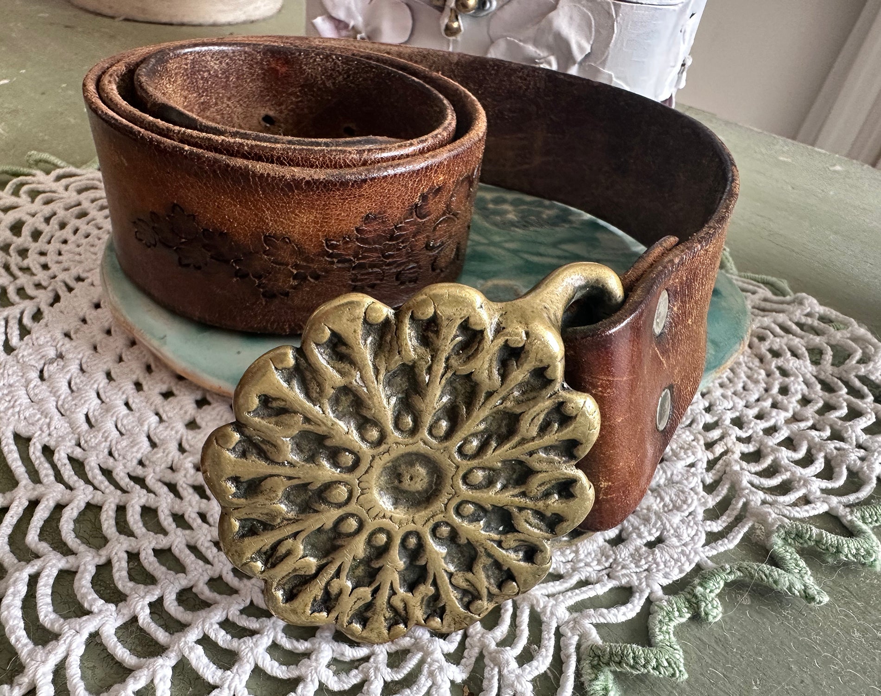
In this picture, how far from the camera is the brown leather belt at pixel 410,199? Don't use digits.
Answer:
twenty-seven centimetres
Is the camera closer to the glazed ceramic plate than to the flower-shaped buckle at pixel 410,457?
Answer:
nope
What is the distance between the brown leather belt at pixel 410,199 and the flower-shaped buckle at pixel 410,457, measured point to point? Don't use digits.
Answer:
eight centimetres
Need the closer of pixel 84,556 and pixel 514,261 to the camera.
Answer:
pixel 84,556
